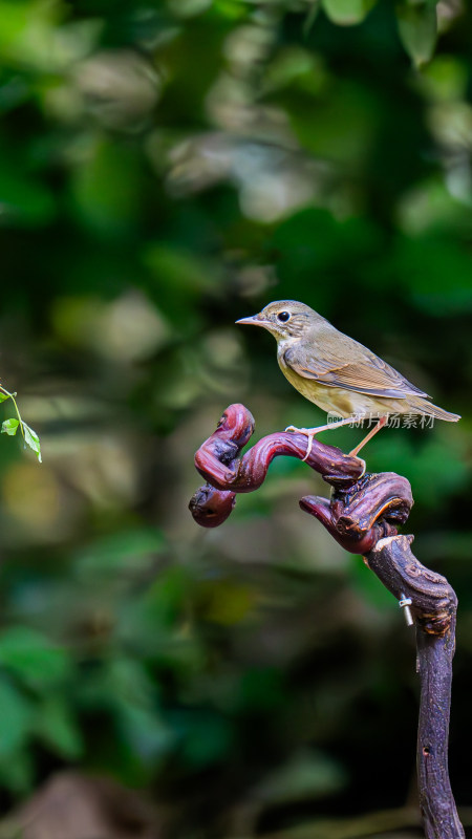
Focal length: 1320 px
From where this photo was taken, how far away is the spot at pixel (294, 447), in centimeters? The spot at pixel (294, 447) sits about 64.4 cm away.
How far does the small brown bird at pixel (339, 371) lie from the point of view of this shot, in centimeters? Roughly 72.8 cm.
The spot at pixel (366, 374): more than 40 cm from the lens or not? Yes
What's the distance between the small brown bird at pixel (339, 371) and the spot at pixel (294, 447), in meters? Just about 0.097 m.
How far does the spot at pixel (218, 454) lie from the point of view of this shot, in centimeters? Depth: 63.4 cm.
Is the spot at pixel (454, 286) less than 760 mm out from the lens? No
